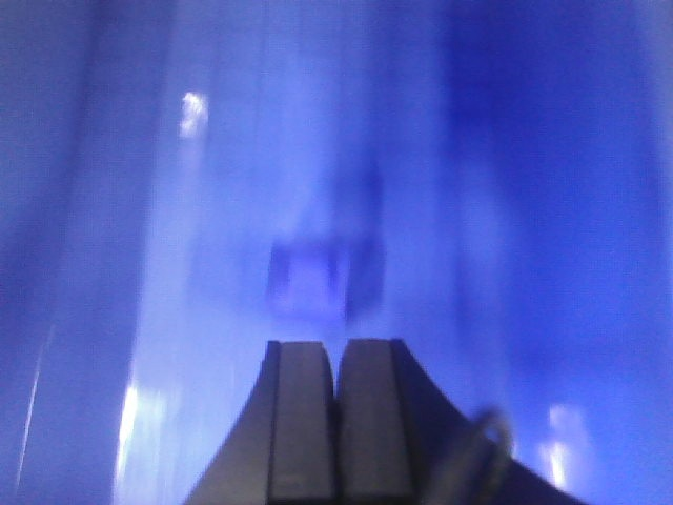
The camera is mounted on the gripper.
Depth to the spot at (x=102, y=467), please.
Around 29.6 cm.

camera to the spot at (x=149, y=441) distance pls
Around 30.0 cm.

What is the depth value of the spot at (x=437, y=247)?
Around 33.3 cm.

